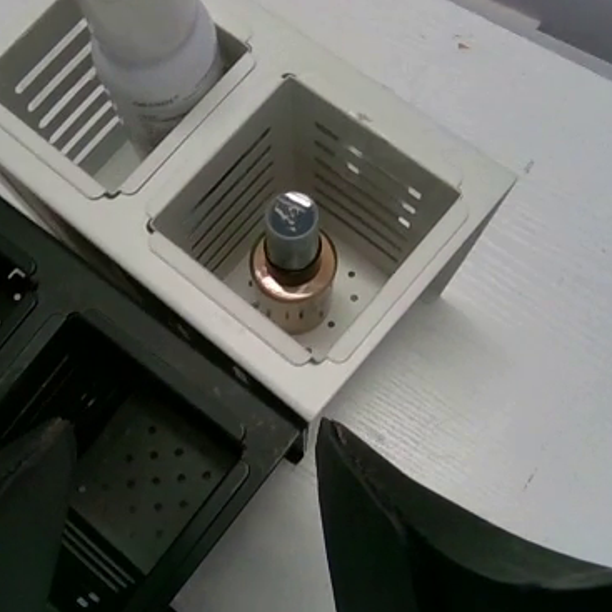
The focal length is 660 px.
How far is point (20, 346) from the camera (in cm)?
22.1
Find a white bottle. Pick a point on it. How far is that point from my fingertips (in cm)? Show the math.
Where the fingertips would meet: pixel (194, 436), depth ≈ 14.9 cm
White bottle: pixel (157, 57), depth ≈ 20.8 cm
Forward = object depth - fingertip depth = 20.8 - 14.9 = 5.9 cm
Right of the fingertips ≈ -1.4 cm
Down from the fingertips ≈ -11.5 cm
Total distance = √(forward² + right² + down²) = √(5.9² + (-1.4)² + (-11.5)²) = 13.0 cm
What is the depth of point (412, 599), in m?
0.077
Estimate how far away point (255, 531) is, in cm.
32.6
